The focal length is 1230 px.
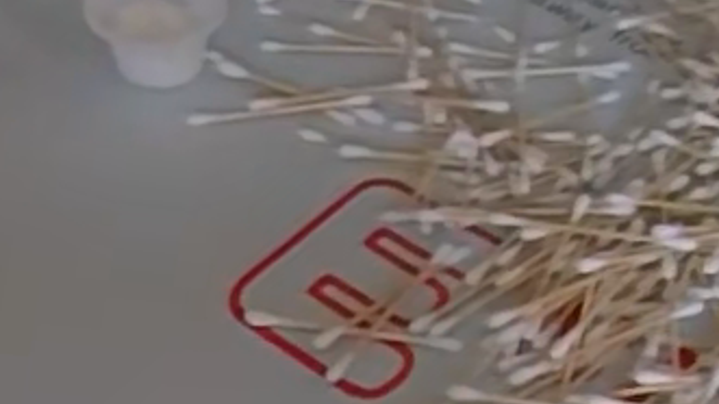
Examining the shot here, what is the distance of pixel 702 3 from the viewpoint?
0.559 m

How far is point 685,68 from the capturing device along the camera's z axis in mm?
520

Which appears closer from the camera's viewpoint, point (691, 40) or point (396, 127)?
point (396, 127)

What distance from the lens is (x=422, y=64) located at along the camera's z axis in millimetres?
515

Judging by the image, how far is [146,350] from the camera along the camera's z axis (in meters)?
0.412

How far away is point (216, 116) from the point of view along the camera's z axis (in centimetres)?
48.8

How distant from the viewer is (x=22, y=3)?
20.56 inches

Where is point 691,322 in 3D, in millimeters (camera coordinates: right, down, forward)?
(113, 41, 415)

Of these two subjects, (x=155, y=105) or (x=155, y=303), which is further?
(x=155, y=105)

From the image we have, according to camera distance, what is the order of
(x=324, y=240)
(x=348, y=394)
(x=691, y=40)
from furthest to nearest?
1. (x=691, y=40)
2. (x=324, y=240)
3. (x=348, y=394)

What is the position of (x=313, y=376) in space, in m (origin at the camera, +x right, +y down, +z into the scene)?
(-0.015, 0.057, 0.401)

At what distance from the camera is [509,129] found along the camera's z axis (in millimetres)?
484

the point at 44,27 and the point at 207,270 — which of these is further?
the point at 44,27

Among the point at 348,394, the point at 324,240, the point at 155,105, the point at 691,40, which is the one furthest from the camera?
the point at 691,40

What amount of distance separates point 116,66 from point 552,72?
17.9 centimetres

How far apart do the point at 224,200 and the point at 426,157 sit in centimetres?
7.8

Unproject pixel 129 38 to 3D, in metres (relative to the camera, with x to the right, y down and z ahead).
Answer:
(-0.090, -0.064, 0.492)

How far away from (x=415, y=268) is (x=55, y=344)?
0.125 meters

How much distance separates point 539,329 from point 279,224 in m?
0.103

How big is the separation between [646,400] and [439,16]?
8.51 inches

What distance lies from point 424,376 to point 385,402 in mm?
17

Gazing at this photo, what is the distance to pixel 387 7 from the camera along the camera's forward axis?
21.37 inches

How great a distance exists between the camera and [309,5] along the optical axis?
54.1 cm
